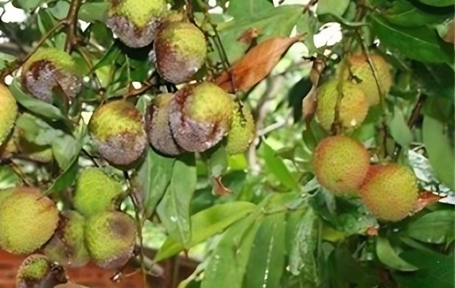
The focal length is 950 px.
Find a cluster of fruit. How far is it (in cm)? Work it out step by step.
Location: (365, 178)
Opposite edges: (316, 150), (413, 205)
Apparent span = √((413 − 316)² + (205 − 150)²) = 112 px
Actual span ≈ 5.8 cm
Distance from the camera = focal length × actual span ÷ apparent span = 950 × 5.8 ÷ 112 = 49.2 cm
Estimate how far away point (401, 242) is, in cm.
55.5
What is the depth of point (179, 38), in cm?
44.0
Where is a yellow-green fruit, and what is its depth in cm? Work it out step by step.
Location: (118, 132)
Opposite edges: (108, 102), (129, 163)
Apparent span = √((129 − 108)² + (163 − 102)²) = 65 px
Actual span ≈ 3.1 cm
Distance from the camera = focal length × actual span ÷ apparent span = 950 × 3.1 ÷ 65 = 45.3 cm
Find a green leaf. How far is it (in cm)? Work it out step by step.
Location: (207, 225)
Opposite edges: (153, 259), (248, 202)
Apparent span = √((248 − 153)² + (259 − 202)²) = 111 px
Actual span ≈ 6.8 cm
Distance from the camera = focal length × actual span ÷ apparent span = 950 × 6.8 ÷ 111 = 58.2 cm
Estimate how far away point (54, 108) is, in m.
0.443
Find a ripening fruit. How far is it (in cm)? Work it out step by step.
Location: (200, 116)
Opposite edges: (184, 149), (215, 85)
Apparent span = √((215 − 184)² + (149 − 85)²) = 71 px
Actual span ≈ 3.3 cm
Distance from the camera = focal length × actual span ÷ apparent span = 950 × 3.3 ÷ 71 = 44.2 cm
